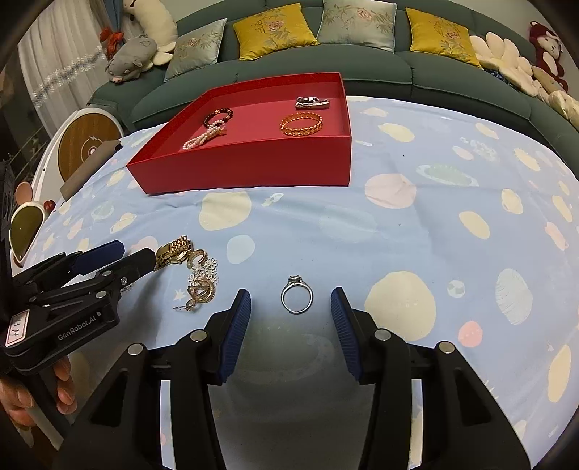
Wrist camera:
camera-nearest of the surface at x=373, y=306 and the surface at x=312, y=259:
The surface at x=373, y=306.
the surface at x=362, y=163 depth:
8.0 inches.
range the surface at x=312, y=259 to the surface at x=312, y=208:
1.8 inches.
the surface at x=480, y=230 depth value:
5.4 inches.
camera range gap the surface at x=303, y=50 over the surface at x=312, y=208:
22.8 inches.
